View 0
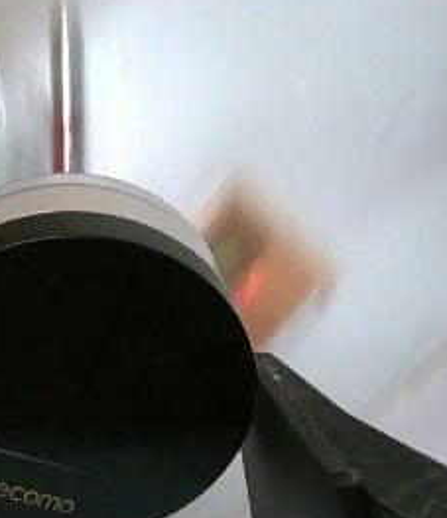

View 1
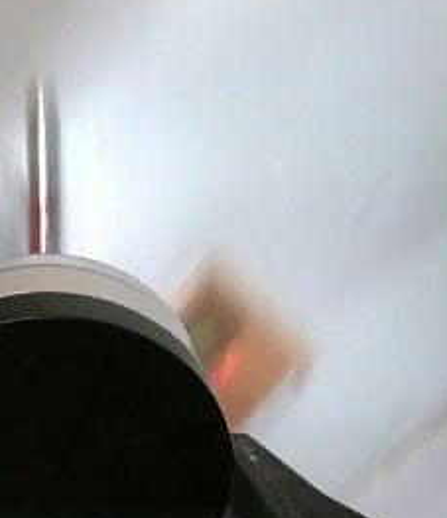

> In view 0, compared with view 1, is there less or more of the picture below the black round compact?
more
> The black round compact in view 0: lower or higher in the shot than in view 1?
higher
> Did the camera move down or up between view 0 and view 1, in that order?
up
